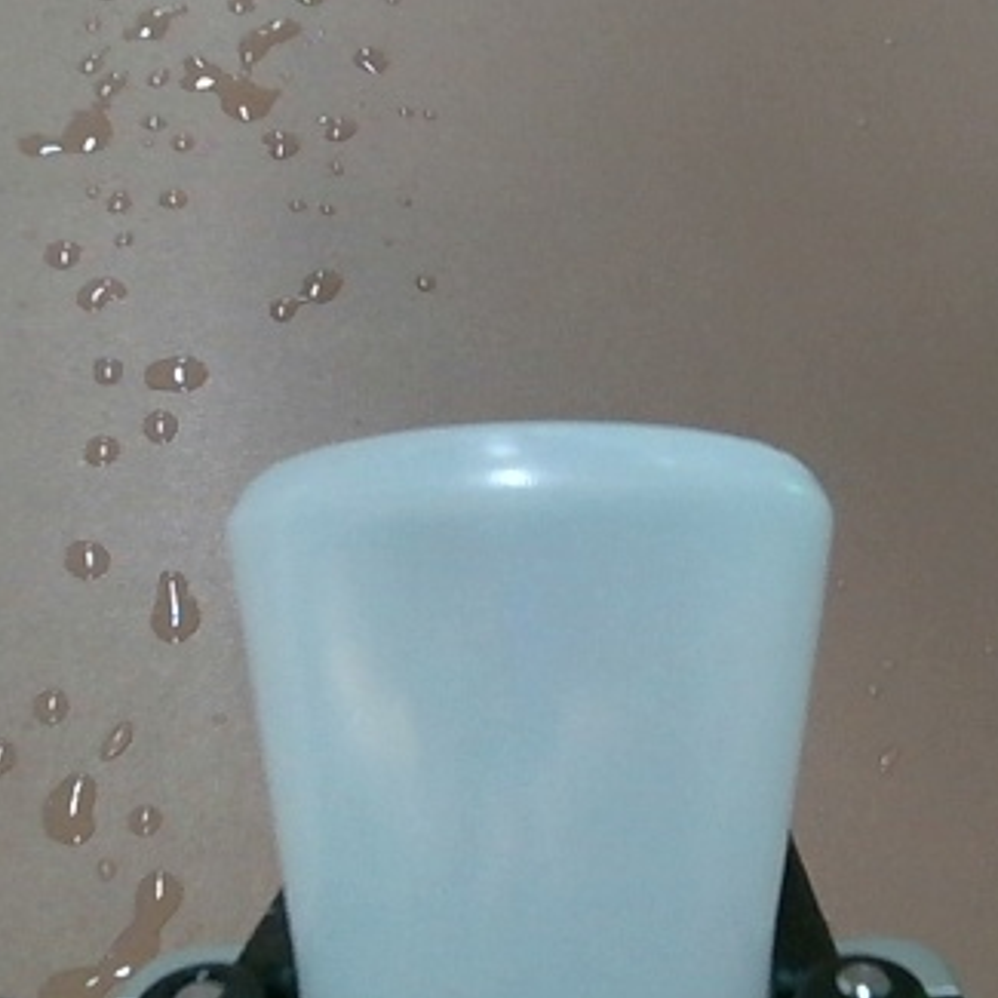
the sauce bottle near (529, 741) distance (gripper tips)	0.059 meters
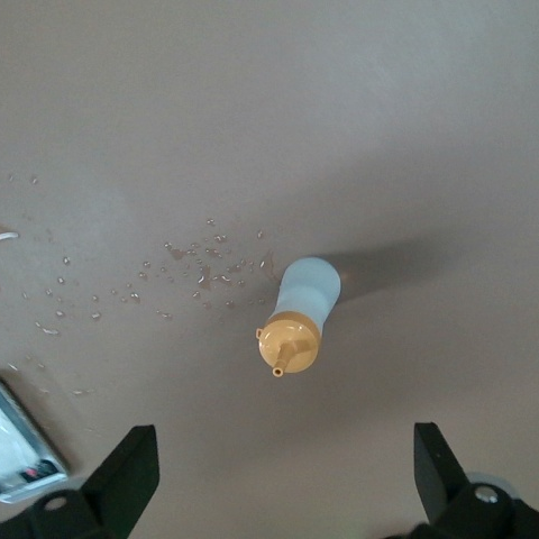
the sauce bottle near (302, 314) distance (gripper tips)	0.227 meters
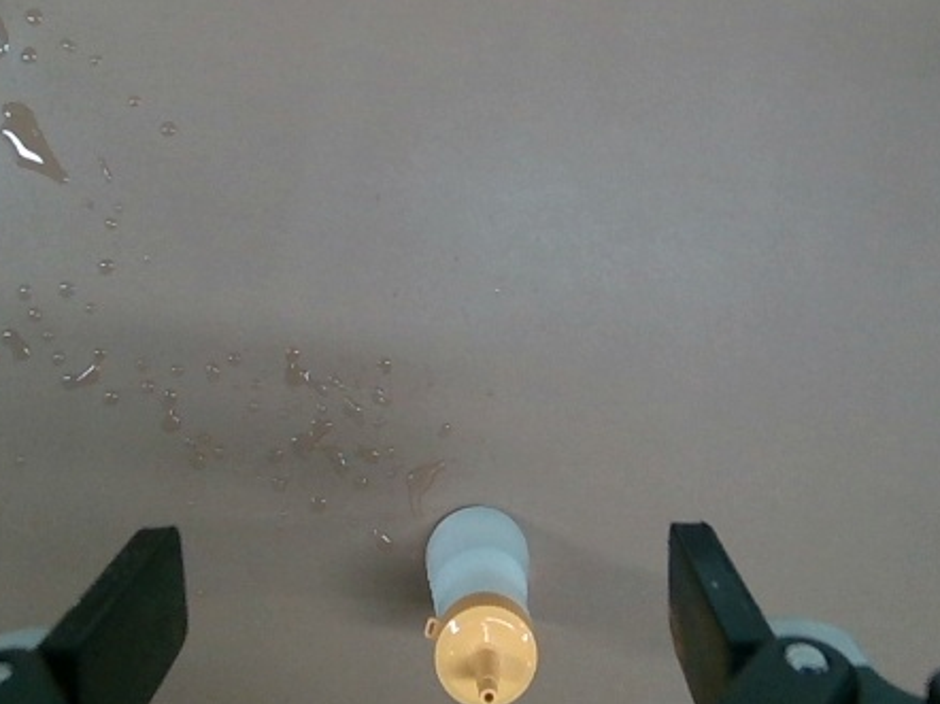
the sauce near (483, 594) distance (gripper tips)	0.295 meters
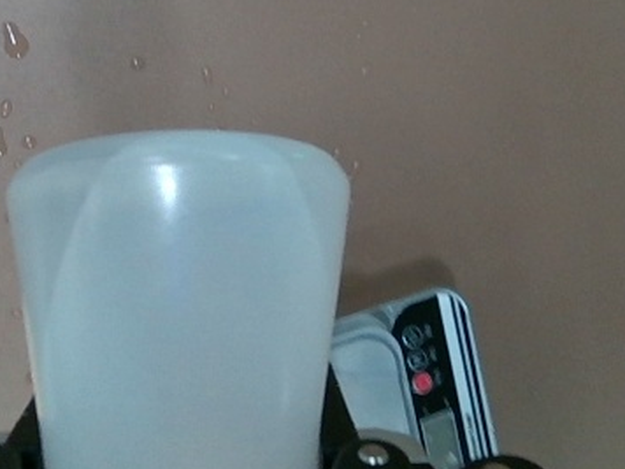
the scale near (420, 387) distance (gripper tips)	0.272 meters
